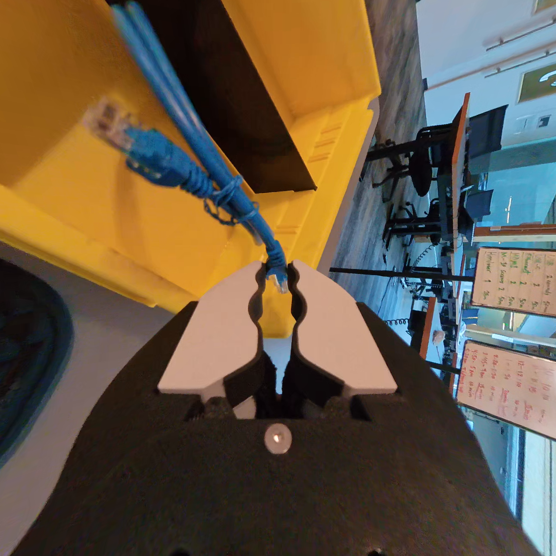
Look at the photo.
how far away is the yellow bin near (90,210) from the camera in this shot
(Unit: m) 0.151 m
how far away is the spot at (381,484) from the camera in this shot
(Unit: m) 0.044 m
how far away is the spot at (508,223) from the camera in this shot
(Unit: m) 4.350 m
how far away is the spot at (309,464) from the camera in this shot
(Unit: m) 0.046 m
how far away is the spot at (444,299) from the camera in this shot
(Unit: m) 4.020 m
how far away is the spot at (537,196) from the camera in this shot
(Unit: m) 4.019 m
